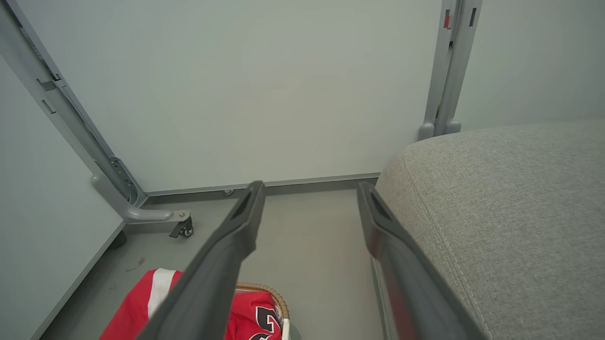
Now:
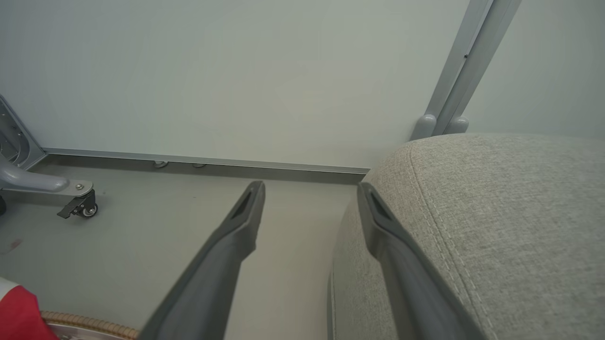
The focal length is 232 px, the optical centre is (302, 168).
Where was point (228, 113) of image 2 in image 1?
[278, 147]
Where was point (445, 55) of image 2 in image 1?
[428, 80]
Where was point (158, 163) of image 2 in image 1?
[227, 192]
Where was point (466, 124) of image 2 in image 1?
[459, 126]
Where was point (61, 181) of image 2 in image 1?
[168, 212]
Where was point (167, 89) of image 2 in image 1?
[235, 137]
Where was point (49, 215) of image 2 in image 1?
[160, 239]
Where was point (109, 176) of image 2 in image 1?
[193, 207]
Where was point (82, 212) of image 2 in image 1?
[184, 233]
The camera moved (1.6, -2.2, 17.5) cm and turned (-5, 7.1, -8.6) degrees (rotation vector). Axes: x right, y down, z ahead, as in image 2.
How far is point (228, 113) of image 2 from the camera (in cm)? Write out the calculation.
Match in image 1: (278, 147)
Lens distortion: small
Without the rotation = (278, 147) rotated by (5, -7.1, 8.6) degrees = (253, 120)
Shift in x = 253 - 228 = 25 px
Pixels from centre = 253 - 302 = -49 px
Depth = (focal length × move right - pixels from centre × move ahead) / shift = (232 × 1.6 - (-49) × 17.5) / 25 = (371.2 - (-857.5)) / 25 = 1228.7 / 25 = 49.1 cm
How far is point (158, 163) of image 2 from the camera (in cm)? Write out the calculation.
Match in image 1: (227, 192)
Lens distortion: small
Without the rotation = (227, 192) rotated by (5, -7.1, 8.6) degrees = (193, 158)
Shift in x = 193 - 158 = 35 px
Pixels from centre = 193 - 302 = -109 px
Depth = (focal length × move right - pixels from centre × move ahead) / shift = (232 × 1.6 - (-109) × 17.5) / 35 = (371.2 - (-1907.5)) / 35 = 2278.7 / 35 = 65.1 cm
